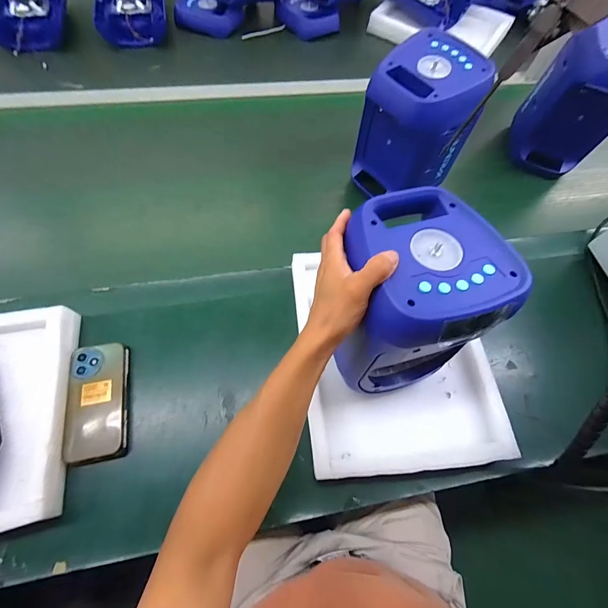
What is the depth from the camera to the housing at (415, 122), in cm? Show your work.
Edges: (455, 37), (368, 196)
True span parallel to the image plane ≈ 33.6 cm
Apparent span = sqrt((455 - 368)^2 + (196 - 37)^2) = 181 px
Focal length ≈ 330 px
Distance = focal length * true span / apparent span = 330 * 33.6 / 181 = 61.3 cm
